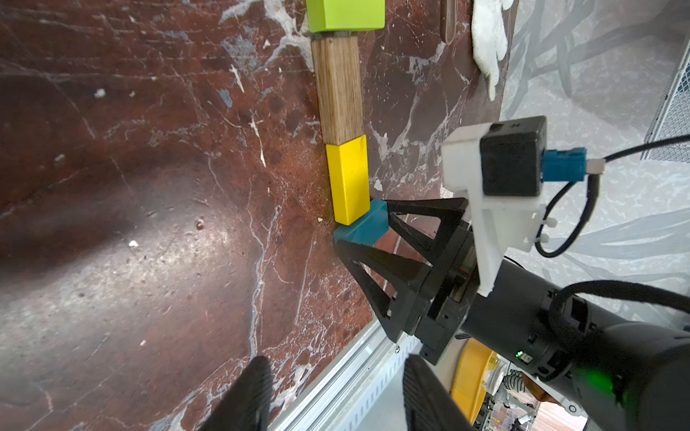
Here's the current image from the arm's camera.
<question>Compute the depth of point x=255, y=19 in camera coordinates.</question>
<answer>5.5 inches</answer>
<question>How far does the camera sit from point x=232, y=151?</question>
<answer>5.8 inches</answer>
<question>Figure out whether point x=651, y=65 or point x=307, y=178 is nearer the camera.</question>
<answer>point x=307, y=178</answer>
